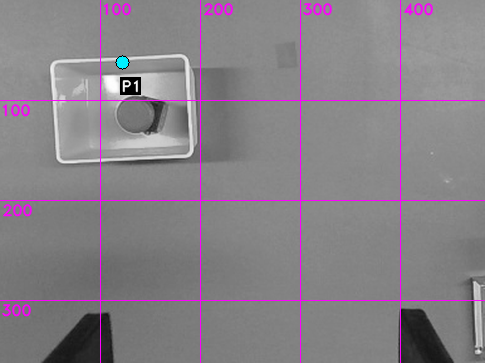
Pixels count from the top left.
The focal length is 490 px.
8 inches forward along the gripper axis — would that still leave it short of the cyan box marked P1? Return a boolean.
True
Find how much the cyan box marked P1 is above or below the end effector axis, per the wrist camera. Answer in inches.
Up: 4.4 inches.
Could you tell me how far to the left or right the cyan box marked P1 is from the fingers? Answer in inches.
Left: 6.6 inches.
